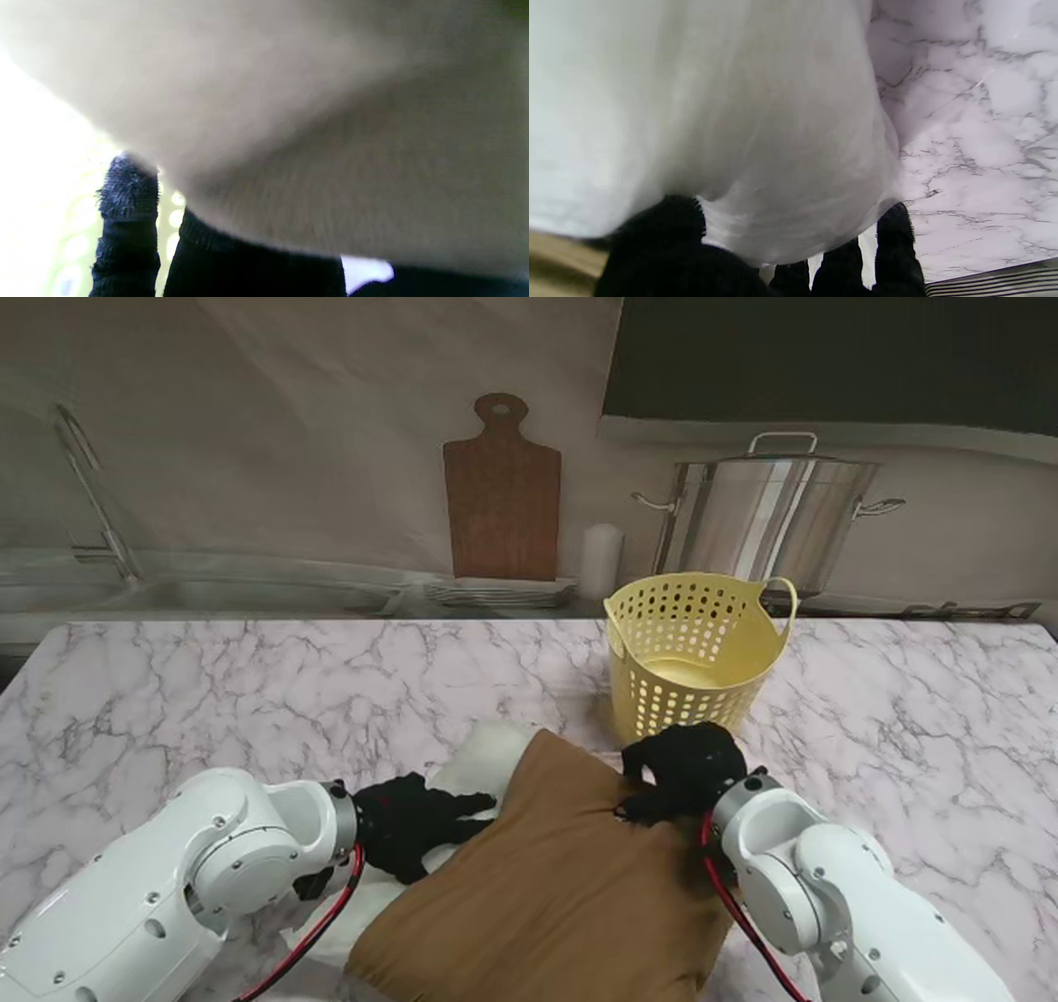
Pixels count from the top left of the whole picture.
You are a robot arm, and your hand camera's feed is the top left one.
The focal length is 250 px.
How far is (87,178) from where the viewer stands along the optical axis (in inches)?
5.44

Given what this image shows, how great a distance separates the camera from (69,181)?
0.14 m

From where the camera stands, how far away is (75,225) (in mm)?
125

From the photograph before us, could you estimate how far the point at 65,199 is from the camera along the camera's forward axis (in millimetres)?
131

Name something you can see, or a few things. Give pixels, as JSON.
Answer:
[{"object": "brown cloth", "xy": [328, 150]}]

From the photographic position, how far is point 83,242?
0.408 feet
